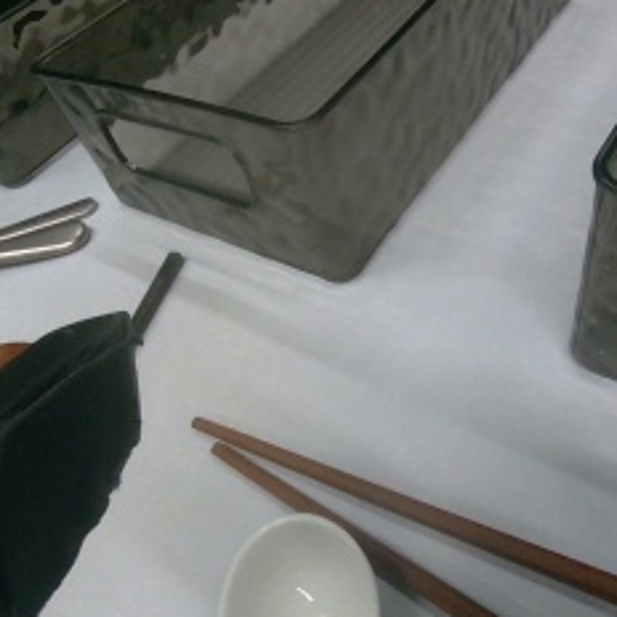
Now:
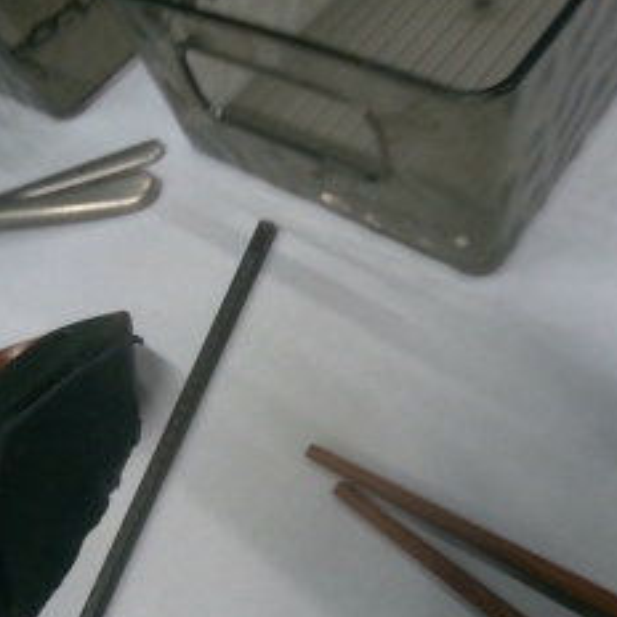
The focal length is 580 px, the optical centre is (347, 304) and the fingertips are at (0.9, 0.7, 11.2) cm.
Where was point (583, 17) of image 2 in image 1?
[388, 72]
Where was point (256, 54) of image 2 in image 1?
[154, 113]
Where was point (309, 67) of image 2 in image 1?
[191, 119]
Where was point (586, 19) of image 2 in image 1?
[392, 75]
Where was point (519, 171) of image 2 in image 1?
[355, 191]
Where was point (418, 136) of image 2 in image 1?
[270, 165]
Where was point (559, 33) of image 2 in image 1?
[361, 80]
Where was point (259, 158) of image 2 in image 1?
[169, 203]
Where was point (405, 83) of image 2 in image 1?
[250, 121]
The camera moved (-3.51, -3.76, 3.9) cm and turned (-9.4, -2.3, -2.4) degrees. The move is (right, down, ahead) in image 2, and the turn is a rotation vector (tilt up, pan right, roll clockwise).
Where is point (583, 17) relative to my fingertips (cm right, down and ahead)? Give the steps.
Match in image 1: (388, 72)
Lens distortion: small
Without the rotation = (388, 72) rotated by (9.4, 2.3, 2.4) degrees = (429, -46)
Disparity in x = 429 - 583 = -154 px
Pixels from centre = 429 - 347 = 82 px
Depth = (focal length × move right - pixels from centre × move ahead) / disparity = (580 × (-3.51) - 82 × 3.9) / (-154) = (-2035.8 - 319.8) / (-154) = -2355.6 / (-154) = 15.3 cm
Right of the camera = (x - centre x) × depth / focal length = (583 - 347) × 15.3 / 580 = 6.2 cm
Down from the camera = (y - centre y) × depth / focal length = (17 - 304) × 15.3 / 580 = -7.6 cm
From the fingertips = (right, down, depth) - fingertips = (6.2, -7.6, 15.3) - (0.9, 0.7, 11.2) = (5.3, -8.3, 4.1) cm
Is that point where the fingertips would close? no
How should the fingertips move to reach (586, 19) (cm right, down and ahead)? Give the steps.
Match in image 1: (392, 75)
Lens distortion: small
Without the rotation = (392, 75) rotated by (9.4, 2.3, 2.4) degrees = (433, -42)
Disparity in x = 433 - 586 = -153 px
Pixels from centre = 433 - 347 = 86 px
Depth = (focal length × move right - pixels from centre × move ahead) / disparity = (580 × (-3.51) - 86 × 3.9) / (-153) = (-2035.8 - 335.4) / (-153) = -2371.2 / (-153) = 15.5 cm
Right of the camera = (x - centre x) × depth / focal length = (586 - 347) × 15.5 / 580 = 6.4 cm
Down from the camera = (y - centre y) × depth / focal length = (19 - 304) × 15.5 / 580 = -7.6 cm
From the fingertips = (right, down, depth) - fingertips = (6.4, -7.6, 15.5) - (0.9, 0.7, 11.2) = (5.5, -8.3, 4.3) cm
Is that point where the fingertips would close? no
